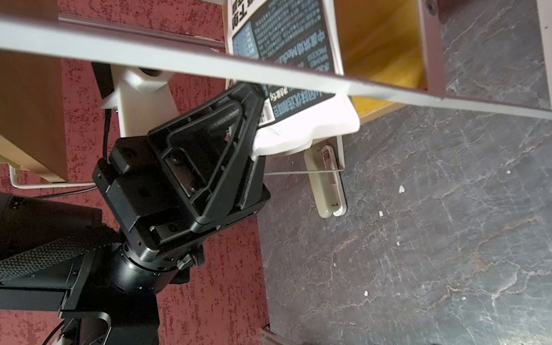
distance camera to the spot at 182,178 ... 20.3 centimetres.
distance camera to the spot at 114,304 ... 26.5 centimetres.
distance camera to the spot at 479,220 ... 26.4 centimetres.
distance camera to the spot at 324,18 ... 13.7 centimetres.
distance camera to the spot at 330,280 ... 50.7 centimetres.
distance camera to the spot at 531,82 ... 22.3 centimetres.
